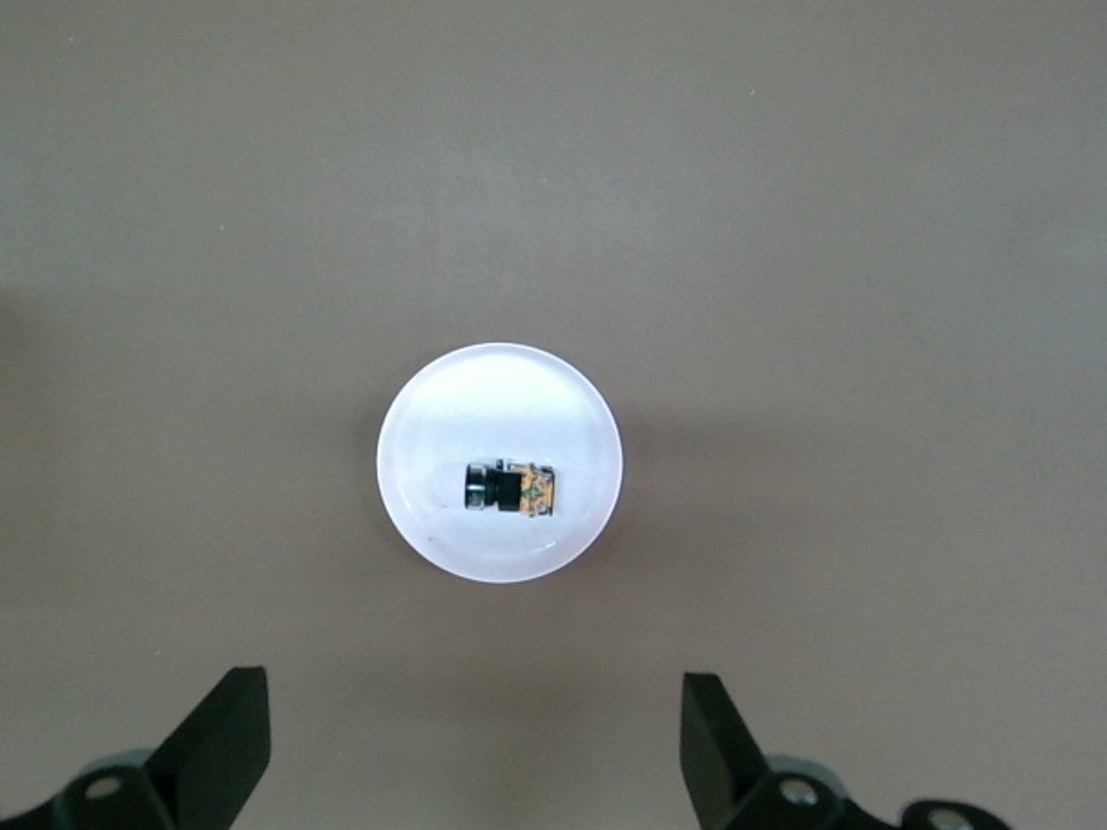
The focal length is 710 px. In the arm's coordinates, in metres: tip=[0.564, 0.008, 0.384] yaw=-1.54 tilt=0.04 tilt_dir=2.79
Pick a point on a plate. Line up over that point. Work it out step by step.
Plate: at (486, 402)
Where the gripper would land: (516, 436)
Offset right in the image ≈ -0.022 m
Offset up in the image ≈ 0.027 m
Image right, in the arm's axes = (cos(yaw), sin(yaw)) = (cos(-1.54), sin(-1.54)) = (0.031, -1.000)
Image up, in the arm's axes = (-sin(yaw), cos(yaw)) = (1.000, 0.031)
Move = offset right × image right + offset up × image up = -0.022 × (0.031, -1.000) + 0.027 × (1.000, 0.031) = (0.026, 0.023) m
New position = tip + move = (0.564, 0.008) + (0.026, 0.023) = (0.590, 0.031) m
Distance to move = √(0.026² + 0.023²) = 0.035 m
Lined up before moving (within 0.02 m)? 0.035 ≥ 0.02, so no
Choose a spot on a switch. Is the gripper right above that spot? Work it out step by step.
Switch: at (507, 484)
Where the gripper would land: (516, 436)
Offset right in the image ≈ -0.006 m
Offset up in the image ≈ -0.032 m
Image right, in the arm's axes = (cos(yaw), sin(yaw)) = (cos(-1.54), sin(-1.54)) = (0.031, -1.000)
Image up, in the arm's axes = (-sin(yaw), cos(yaw)) = (1.000, 0.031)
Move = offset right × image right + offset up × image up = -0.006 × (0.031, -1.000) + (-0.032) × (1.000, 0.031) = (-0.032, 0.005) m
New position = tip + move = (0.564, 0.008) + (-0.032, 0.005) = (0.532, 0.013) m
Distance to move = √((-0.032)² + 0.005²) = 0.032 m
Lined up (within 0.02 m)? 0.032 ≥ 0.02, so no
